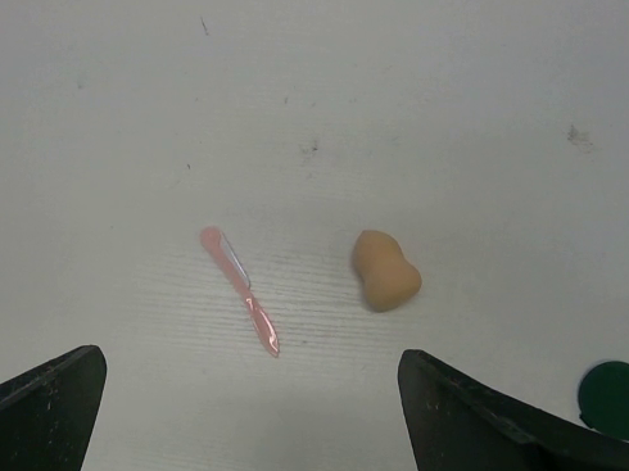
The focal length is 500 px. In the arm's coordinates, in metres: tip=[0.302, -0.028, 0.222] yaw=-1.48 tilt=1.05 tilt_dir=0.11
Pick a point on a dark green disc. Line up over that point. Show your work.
Dark green disc: at (618, 398)
Spot straight below the gripper: (271, 373)
Error right in the image ~ 0.232 m
Error up in the image ~ -0.017 m
Image right, in the arm's axes = (cos(yaw), sin(yaw)) = (cos(-1.48), sin(-1.48)) = (0.091, -0.996)
Image up, in the arm's axes = (-sin(yaw), cos(yaw)) = (0.996, 0.091)
Move = error right * image right + error up * image up = 0.232 * (0.091, -0.996) + (-0.017) * (0.996, 0.091) = (0.004, -0.233) m
New position = tip + move = (0.302, -0.028) + (0.004, -0.233) = (0.306, -0.261) m
Length of the move = sqrt(0.004**2 + (-0.233)**2) = 0.233 m
Lined up already (within 0.02 m)? 0.233 >= 0.02, so no
